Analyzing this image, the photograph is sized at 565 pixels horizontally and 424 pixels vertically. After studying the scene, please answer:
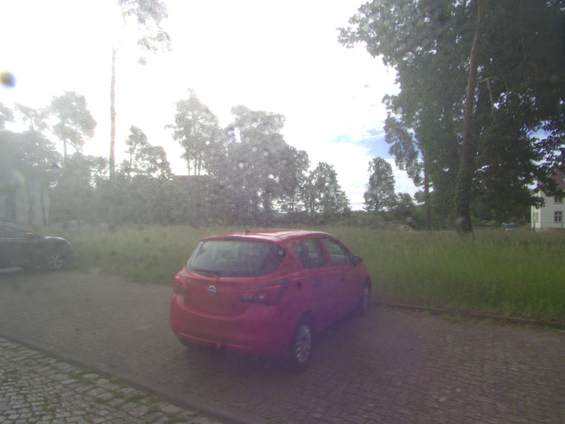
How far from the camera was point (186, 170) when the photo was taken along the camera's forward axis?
182ft

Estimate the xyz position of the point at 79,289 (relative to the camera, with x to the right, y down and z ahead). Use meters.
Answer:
(-4.81, 1.75, 8.03)

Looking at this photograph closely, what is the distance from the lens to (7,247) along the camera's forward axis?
390 inches

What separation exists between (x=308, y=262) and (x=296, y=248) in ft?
0.90

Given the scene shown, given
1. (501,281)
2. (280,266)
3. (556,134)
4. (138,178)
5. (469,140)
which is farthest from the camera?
(138,178)

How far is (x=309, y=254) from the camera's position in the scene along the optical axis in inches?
168

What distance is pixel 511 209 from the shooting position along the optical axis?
1870cm

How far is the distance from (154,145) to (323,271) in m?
79.3

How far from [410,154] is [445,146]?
2183 cm

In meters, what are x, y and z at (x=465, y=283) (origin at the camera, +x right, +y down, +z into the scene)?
(3.38, 1.28, 6.54)

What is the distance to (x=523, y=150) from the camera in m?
17.3

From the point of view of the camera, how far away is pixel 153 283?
8.91 m

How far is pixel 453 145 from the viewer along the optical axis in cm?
2753

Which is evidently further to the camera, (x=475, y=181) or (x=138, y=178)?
(x=138, y=178)

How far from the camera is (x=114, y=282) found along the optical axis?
29.6 ft

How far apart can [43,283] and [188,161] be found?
4829cm

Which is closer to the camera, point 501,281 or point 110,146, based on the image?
point 501,281

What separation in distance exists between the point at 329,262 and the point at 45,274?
31.5 ft

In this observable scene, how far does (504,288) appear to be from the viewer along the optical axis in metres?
6.25

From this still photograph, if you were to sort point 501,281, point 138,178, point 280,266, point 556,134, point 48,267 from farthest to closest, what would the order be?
1. point 138,178
2. point 556,134
3. point 48,267
4. point 501,281
5. point 280,266

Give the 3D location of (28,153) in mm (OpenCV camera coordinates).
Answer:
(-50109, -11145, 66888)

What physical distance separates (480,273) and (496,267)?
1.78 ft

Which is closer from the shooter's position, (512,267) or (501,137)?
(512,267)
